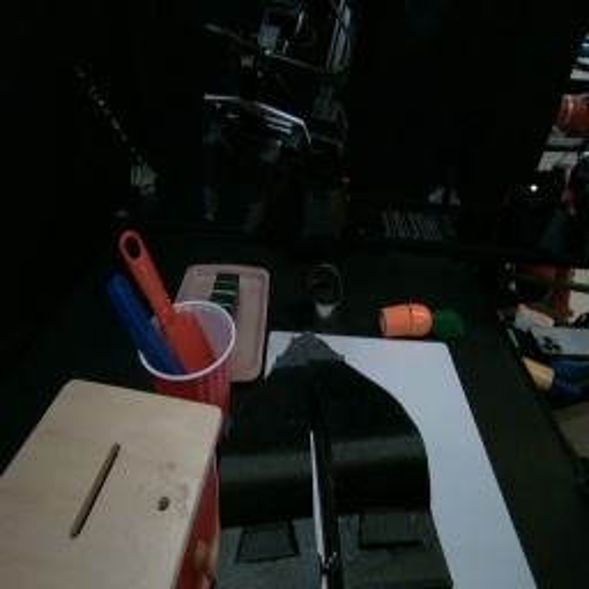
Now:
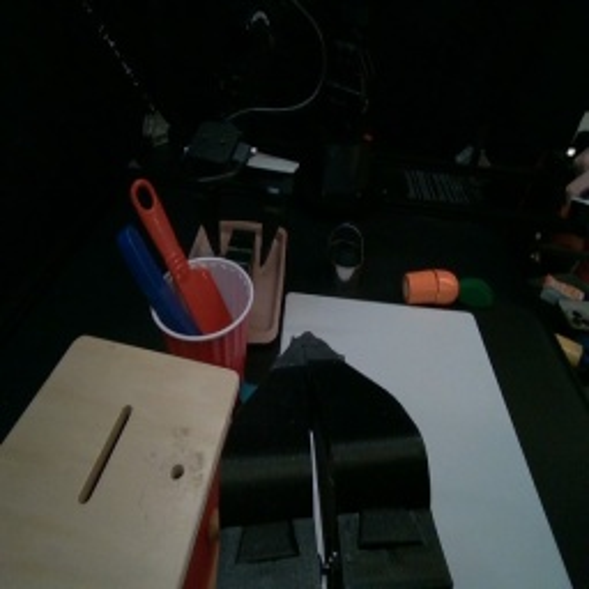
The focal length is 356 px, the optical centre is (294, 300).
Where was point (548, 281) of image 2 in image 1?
[520, 310]
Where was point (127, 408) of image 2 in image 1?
[116, 446]
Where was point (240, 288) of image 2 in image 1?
[223, 329]
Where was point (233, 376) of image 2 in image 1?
[217, 412]
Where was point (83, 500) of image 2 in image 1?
[74, 535]
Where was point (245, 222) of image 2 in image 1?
[228, 265]
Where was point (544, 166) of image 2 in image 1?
[509, 203]
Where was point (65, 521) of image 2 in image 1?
[56, 556]
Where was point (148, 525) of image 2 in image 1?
[135, 555]
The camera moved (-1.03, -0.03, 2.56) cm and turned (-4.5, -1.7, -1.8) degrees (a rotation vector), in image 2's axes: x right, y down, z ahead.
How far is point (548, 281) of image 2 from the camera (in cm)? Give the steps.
Same point in image 1: (520, 310)
Lens distortion: small
With the camera's turn undone = (520, 310) rotated by (4.5, 1.7, 1.8) degrees = (535, 289)
Shift in x = 535 - 548 = -13 px
Pixels from centre = 535 - 294 = 241 px
Depth = (focal length * move right - pixels from centre * move ahead) / shift = (356 * (-1.03) - 241 * 2.56) / (-13) = (-366.68 - 616.96) / (-13) = -983.64 / (-13) = 75.7 cm
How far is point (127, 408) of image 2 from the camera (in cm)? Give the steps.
Same point in image 1: (116, 446)
Lens distortion: small, but non-square pixels can throw off triangulation
Depth by eye ≈ 25.9 cm
